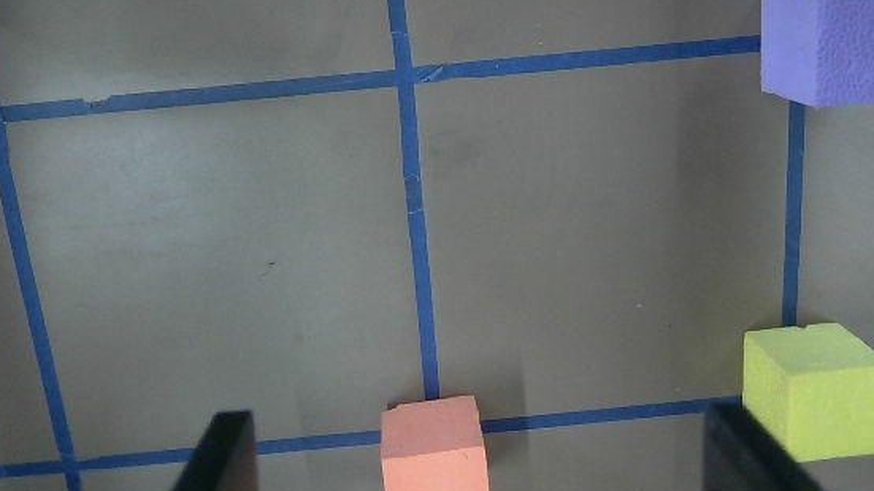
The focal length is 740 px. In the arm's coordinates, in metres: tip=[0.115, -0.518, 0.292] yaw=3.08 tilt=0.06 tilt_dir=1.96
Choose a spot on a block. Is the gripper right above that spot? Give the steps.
Block: pixel (817, 384)
Going straight down, the gripper lands at: (428, 175)
Error right in the image ≈ 0.220 m
Error up in the image ≈ -0.120 m
Image right, in the arm's axes = (cos(yaw), sin(yaw)) = (cos(3.08), sin(3.08)) = (-0.998, 0.062)
Image up, in the arm's axes = (-sin(yaw), cos(yaw)) = (-0.062, -0.998)
Move = error right × image right + error up × image up = 0.220 × (-0.998, 0.062) + (-0.120) × (-0.062, -0.998) = (-0.212, 0.133) m
Target = tip + move = (0.115, -0.518) + (-0.212, 0.133) = (-0.097, -0.385) m
Length of the move = √((-0.212)² + 0.133²) = 0.250 m
Lined up (within 0.02 m)? 0.250 ≥ 0.02, so no
